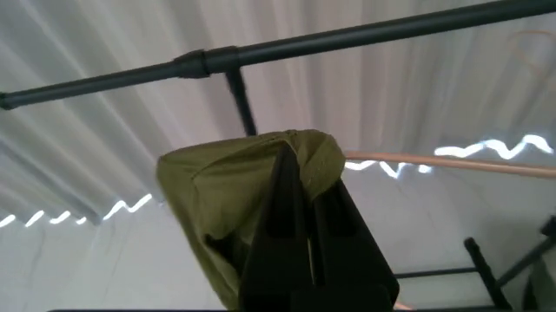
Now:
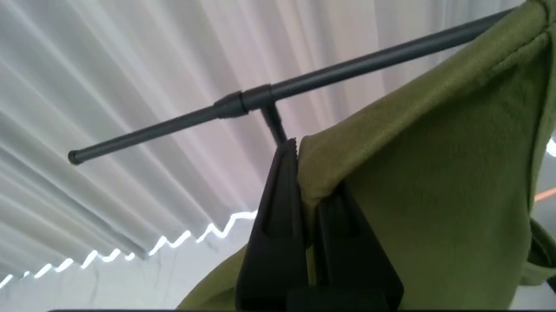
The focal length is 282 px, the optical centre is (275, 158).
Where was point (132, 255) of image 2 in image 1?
[83, 218]
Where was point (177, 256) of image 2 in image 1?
[134, 221]
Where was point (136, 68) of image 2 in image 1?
[97, 13]
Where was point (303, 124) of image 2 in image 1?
[276, 99]
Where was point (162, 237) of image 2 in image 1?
[120, 202]
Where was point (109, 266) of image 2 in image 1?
[57, 228]
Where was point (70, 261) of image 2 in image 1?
[13, 217]
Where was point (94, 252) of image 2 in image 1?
[40, 212]
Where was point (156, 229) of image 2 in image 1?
[113, 191]
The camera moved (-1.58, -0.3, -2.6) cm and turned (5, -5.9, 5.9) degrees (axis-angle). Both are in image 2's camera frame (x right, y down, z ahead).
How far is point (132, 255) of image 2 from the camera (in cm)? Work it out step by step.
Same point in image 1: (83, 218)
Lens distortion: small
Without the rotation = (83, 218) rotated by (-5, 5.9, -5.9) degrees = (127, 257)
Shift in x = 127 - 132 = -5 px, too small to triangulate
Depth by eye ~ 167.4 cm
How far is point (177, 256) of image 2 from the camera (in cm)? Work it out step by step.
Same point in image 1: (134, 221)
Lens distortion: small
Without the rotation = (134, 221) rotated by (-5, 5.9, -5.9) degrees = (174, 257)
Shift in x = 174 - 177 = -3 px, too small to triangulate
Depth by eye ~ 162.8 cm
